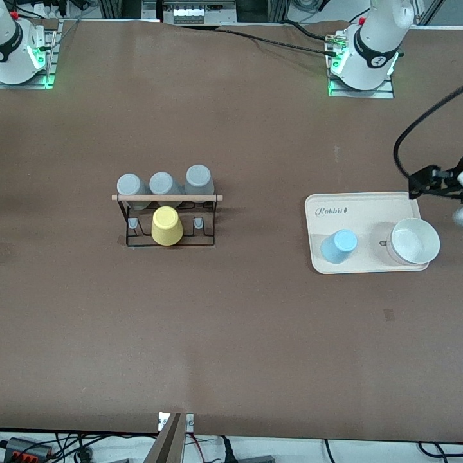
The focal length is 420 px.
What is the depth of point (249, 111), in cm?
124.1
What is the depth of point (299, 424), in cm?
96.7
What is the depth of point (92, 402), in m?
0.983
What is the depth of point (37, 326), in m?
1.038
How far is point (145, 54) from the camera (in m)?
1.297
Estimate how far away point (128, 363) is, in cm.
101.2
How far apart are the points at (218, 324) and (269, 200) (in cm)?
36.6
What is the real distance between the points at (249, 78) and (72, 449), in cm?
110.0
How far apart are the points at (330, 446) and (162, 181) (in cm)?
71.6
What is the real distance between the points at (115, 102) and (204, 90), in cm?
26.9
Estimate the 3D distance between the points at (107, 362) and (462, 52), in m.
1.401
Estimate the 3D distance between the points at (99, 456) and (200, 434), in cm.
23.6
